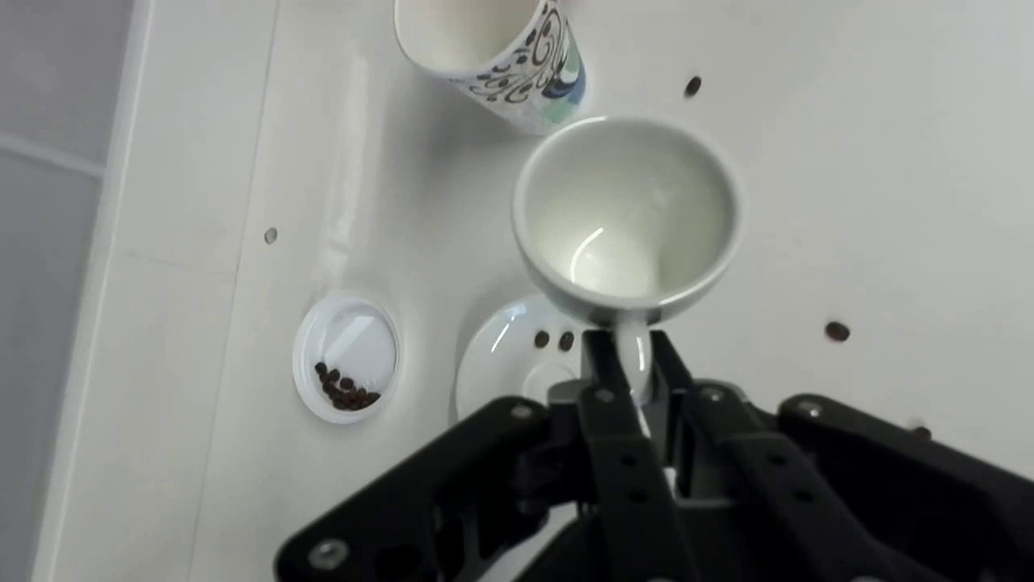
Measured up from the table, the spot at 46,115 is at 138 millimeters.
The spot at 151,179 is 74 millimeters above the table.
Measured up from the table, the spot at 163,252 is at 59 millimeters.
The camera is 357 millimeters above the table.
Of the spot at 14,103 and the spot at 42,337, the spot at 42,337 is lower.
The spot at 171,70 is 66 millimeters above the table.
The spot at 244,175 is 0 millimeters above the table.
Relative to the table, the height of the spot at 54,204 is 127 millimeters.
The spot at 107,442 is 76 millimeters above the table.
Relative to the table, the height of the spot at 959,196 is 0 millimeters.
